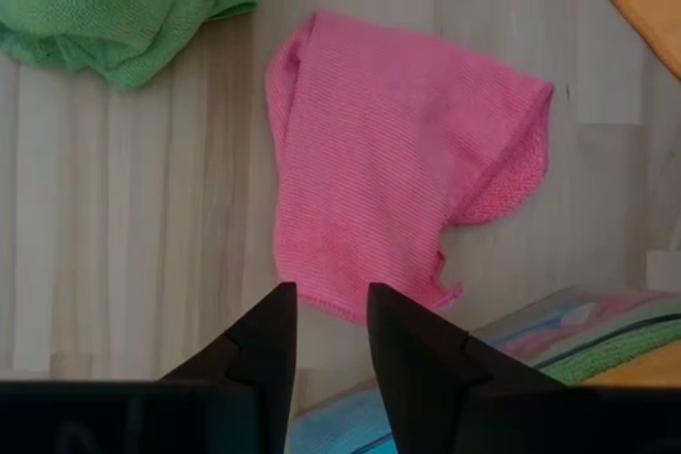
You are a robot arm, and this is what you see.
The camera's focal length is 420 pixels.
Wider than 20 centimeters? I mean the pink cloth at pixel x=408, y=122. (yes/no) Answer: No
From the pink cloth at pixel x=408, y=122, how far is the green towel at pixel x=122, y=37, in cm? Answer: 16.4 centimeters
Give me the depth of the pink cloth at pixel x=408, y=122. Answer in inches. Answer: 8.8 inches
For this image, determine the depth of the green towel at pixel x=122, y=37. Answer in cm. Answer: 22.6 centimeters
